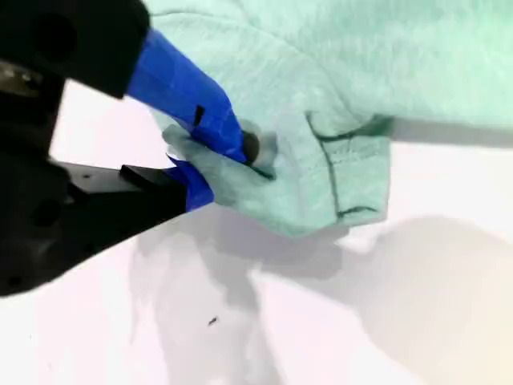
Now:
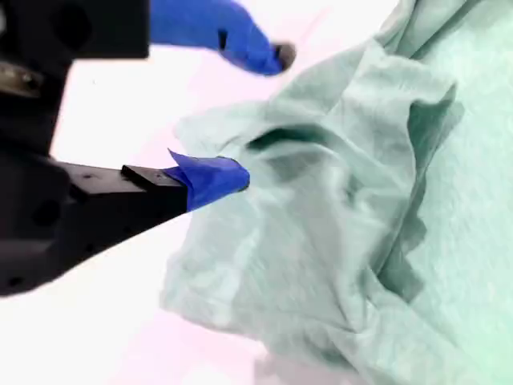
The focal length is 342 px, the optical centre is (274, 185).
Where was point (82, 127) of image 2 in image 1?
out of view
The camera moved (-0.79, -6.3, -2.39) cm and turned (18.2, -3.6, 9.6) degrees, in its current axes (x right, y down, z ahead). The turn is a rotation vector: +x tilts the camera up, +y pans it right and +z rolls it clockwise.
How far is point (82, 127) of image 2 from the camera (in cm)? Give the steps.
Match in image 1: out of view, so can't triangulate
Estimated depth ~ 30.2 cm
